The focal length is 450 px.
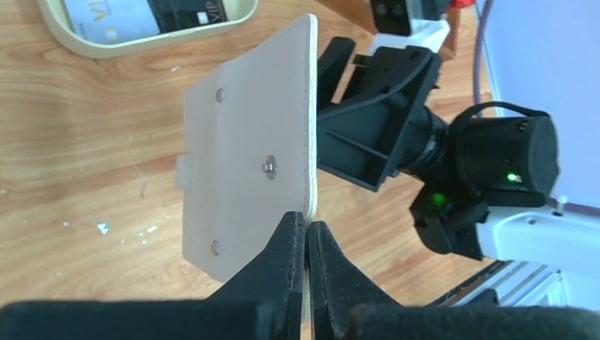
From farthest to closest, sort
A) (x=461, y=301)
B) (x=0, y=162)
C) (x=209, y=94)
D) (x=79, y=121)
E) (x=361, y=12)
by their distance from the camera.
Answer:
(x=461, y=301) > (x=361, y=12) > (x=79, y=121) > (x=0, y=162) > (x=209, y=94)

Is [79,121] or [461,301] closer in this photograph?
[79,121]

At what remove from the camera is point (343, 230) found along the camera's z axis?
536 mm

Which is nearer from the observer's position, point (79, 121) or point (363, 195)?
point (79, 121)

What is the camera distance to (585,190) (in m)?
0.740

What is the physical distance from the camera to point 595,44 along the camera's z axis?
673 mm

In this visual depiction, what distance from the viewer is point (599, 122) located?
0.698 meters

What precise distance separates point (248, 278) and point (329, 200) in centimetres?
44.1

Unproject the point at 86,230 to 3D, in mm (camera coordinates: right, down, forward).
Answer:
(-178, 51, 381)

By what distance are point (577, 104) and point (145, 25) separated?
66.4 centimetres

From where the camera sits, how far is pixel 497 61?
0.802m

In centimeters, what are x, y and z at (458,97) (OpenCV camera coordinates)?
(24.2, -11.0, 68.3)

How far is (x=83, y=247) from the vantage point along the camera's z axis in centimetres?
37.8

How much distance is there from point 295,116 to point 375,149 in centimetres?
15.8

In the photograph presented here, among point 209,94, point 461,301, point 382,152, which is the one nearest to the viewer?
point 209,94

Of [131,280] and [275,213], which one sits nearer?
[275,213]

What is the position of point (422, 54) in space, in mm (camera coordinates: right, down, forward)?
(79, -75, 290)

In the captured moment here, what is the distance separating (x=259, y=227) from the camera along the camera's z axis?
17.5cm

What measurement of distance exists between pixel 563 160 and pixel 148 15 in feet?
2.276

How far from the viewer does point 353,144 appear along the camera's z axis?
288mm

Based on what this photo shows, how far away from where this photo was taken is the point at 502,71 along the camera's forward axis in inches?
31.50

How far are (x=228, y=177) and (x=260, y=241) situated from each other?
0.138 ft

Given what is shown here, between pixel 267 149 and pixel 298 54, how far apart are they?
38 mm
